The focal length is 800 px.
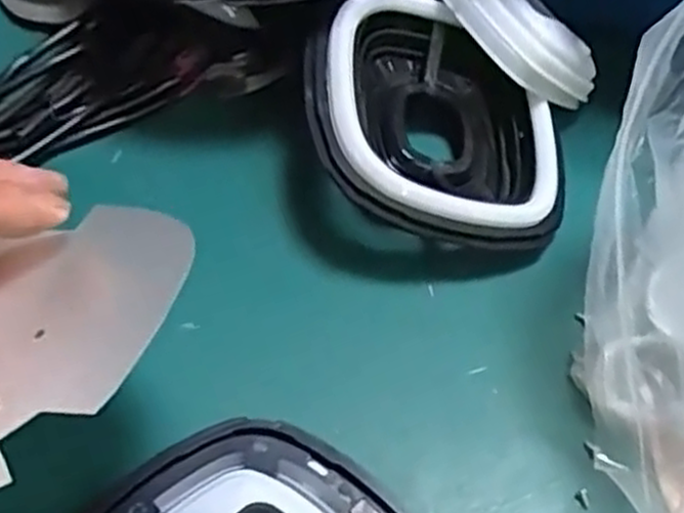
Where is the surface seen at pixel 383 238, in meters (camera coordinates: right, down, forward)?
(0.020, -0.008, 0.375)

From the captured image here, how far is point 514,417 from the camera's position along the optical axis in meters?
0.325

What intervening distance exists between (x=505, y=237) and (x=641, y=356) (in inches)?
3.37

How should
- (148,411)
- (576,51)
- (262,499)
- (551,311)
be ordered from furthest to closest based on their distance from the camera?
(576,51)
(551,311)
(148,411)
(262,499)

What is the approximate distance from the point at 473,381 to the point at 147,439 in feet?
0.434

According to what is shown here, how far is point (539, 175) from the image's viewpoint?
1.211 ft

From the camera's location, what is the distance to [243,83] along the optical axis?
440 millimetres

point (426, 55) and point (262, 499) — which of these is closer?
point (262, 499)

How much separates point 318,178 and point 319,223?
0.85 inches

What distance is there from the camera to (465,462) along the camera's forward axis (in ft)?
1.028

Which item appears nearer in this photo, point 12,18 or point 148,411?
point 148,411

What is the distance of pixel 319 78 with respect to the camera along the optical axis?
357 millimetres

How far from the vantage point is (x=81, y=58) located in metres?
0.417

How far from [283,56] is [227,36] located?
0.094 ft

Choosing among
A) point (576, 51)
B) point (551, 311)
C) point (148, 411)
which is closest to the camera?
point (148, 411)

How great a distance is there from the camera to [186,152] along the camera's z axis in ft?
1.340

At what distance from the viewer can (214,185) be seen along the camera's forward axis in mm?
388

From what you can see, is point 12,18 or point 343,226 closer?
point 343,226

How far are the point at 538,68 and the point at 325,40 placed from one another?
0.104 metres

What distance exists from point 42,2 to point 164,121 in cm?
10.4

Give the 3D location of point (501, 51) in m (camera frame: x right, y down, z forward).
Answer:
(0.078, -0.099, 0.389)

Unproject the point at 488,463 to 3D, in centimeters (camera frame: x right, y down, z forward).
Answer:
(5.9, 8.4, 31.2)

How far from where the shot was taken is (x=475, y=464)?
1.027 feet
